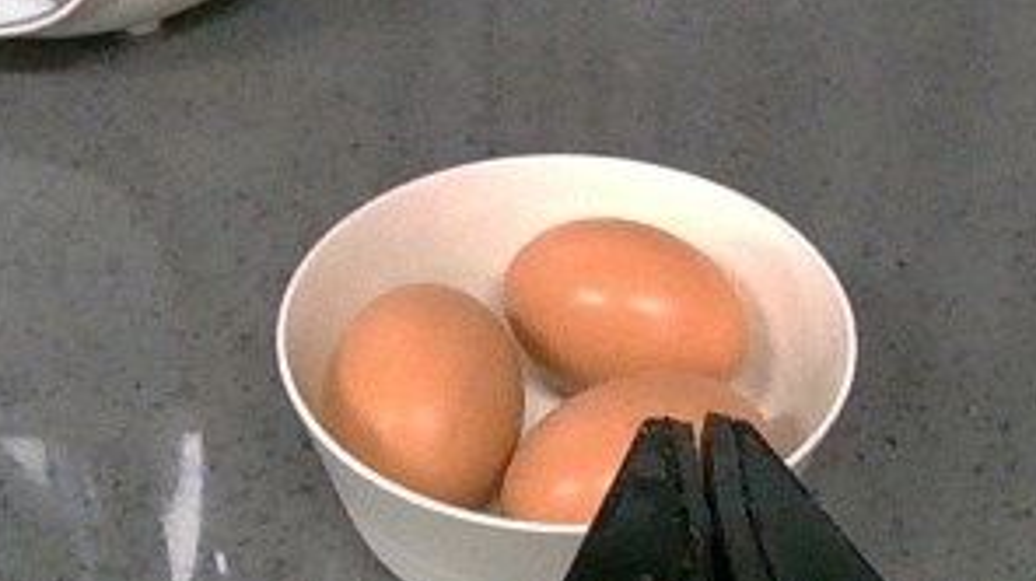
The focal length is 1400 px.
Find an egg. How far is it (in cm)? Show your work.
Location: (425, 372)
Edge pixels: (337, 344), (518, 428)
Size in pixels = sqrt((518 - 337)^2 + (428 - 344)^2) = 200 px
Real size: about 4.2 cm
Depth = focal length * real size / size in pixels = 1400 * 4.2 / 200 = 29.4 cm
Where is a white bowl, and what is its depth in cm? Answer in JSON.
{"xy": [449, 225], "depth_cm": 32.8}
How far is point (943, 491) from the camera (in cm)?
31.2
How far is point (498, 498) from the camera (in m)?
0.282
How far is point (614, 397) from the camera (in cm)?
27.2
